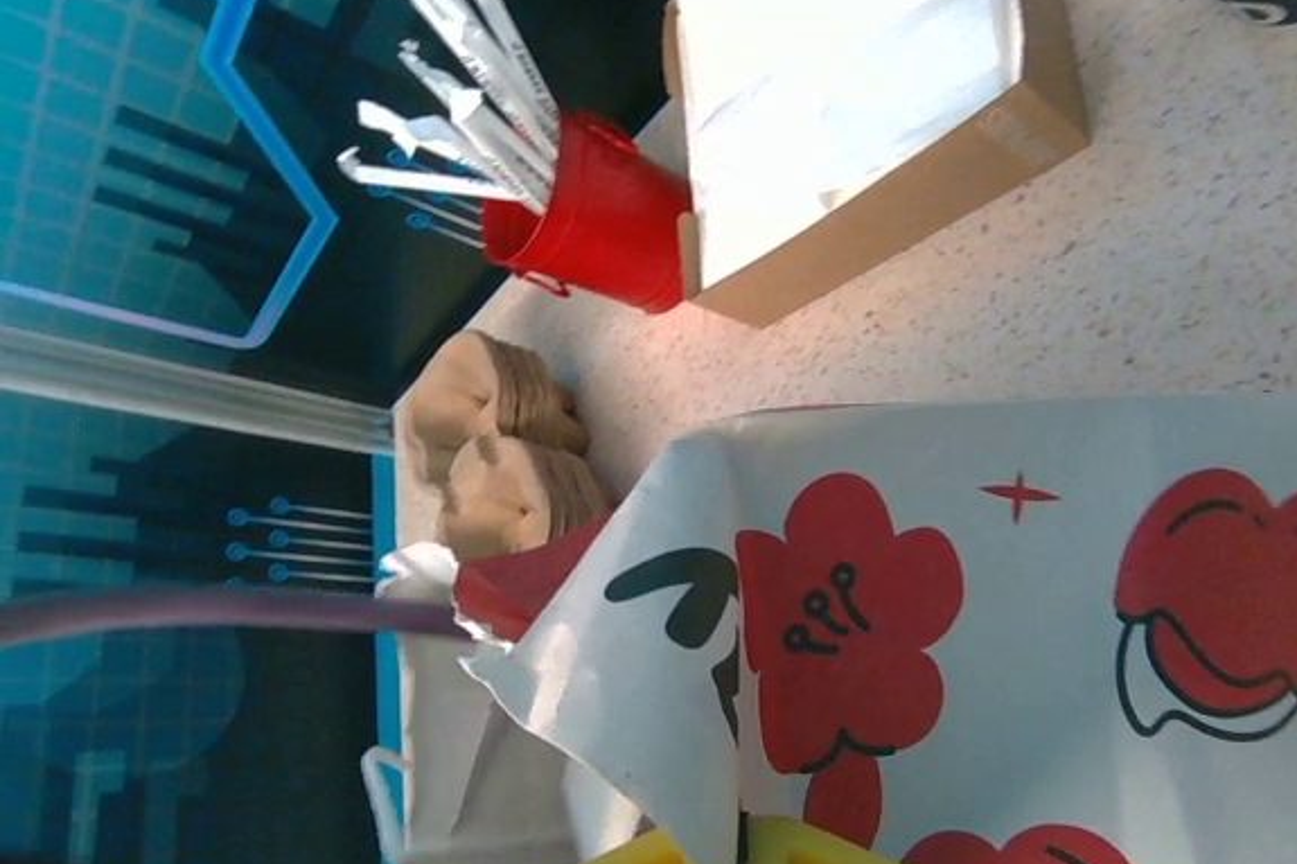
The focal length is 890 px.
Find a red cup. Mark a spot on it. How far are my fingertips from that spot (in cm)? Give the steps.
Where the fingertips would meet: pixel (738, 862), depth ≈ 9.3 cm
Red cup: pixel (603, 237), depth ≈ 52.3 cm
Ahead = object depth − fingertip depth = 52.3 − 9.3 = 43.0 cm
Right of the fingertips ≈ -7.4 cm
Down from the fingertips ≈ -21.1 cm
Straight-line distance = √(ahead² + right² + down²) = √(43.0² + (-7.4)² + (-21.1)²) = 48.5 cm
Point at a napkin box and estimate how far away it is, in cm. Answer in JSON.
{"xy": [1029, 129], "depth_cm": 36.3}
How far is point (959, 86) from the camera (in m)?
0.370
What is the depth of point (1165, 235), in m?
0.347
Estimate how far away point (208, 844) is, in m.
0.762
